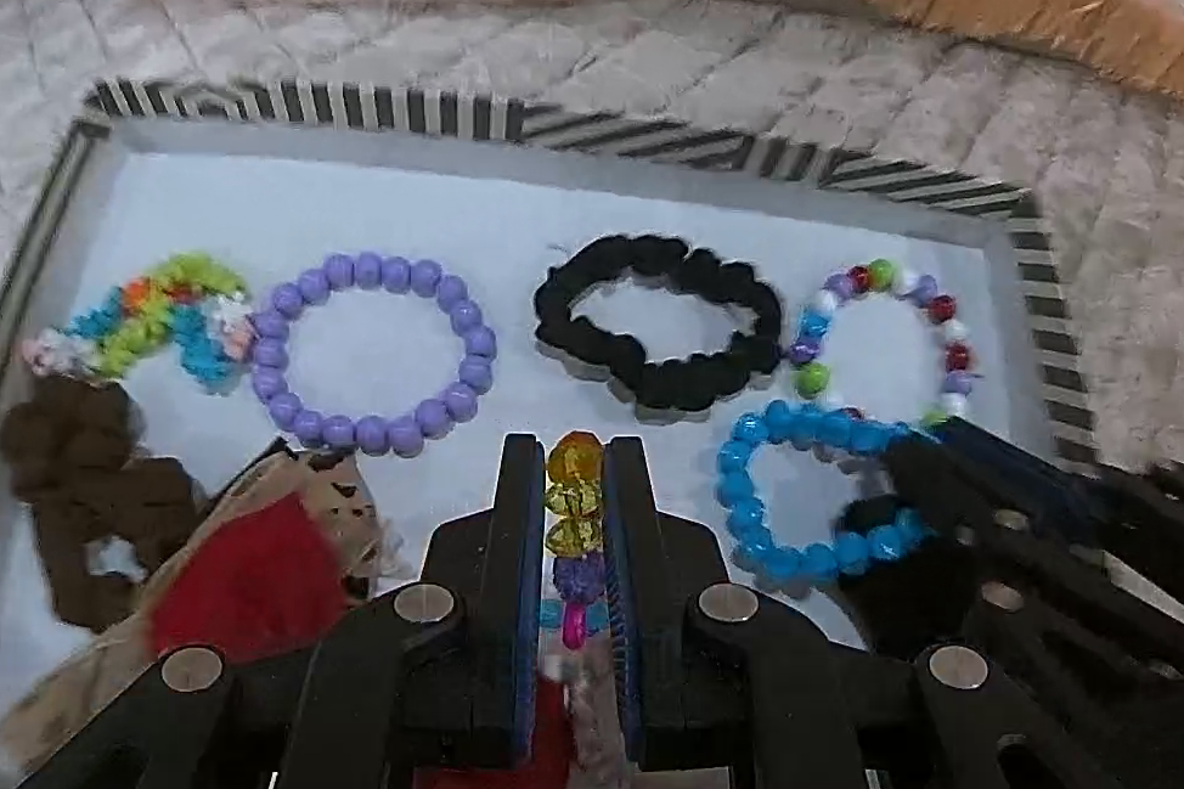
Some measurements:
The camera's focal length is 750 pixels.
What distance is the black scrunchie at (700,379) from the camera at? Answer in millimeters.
approximately 210 millimeters

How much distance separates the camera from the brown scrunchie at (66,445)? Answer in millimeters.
approximately 171 millimeters

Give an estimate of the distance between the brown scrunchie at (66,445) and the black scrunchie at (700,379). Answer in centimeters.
approximately 18 centimeters

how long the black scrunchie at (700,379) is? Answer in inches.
approximately 3 inches

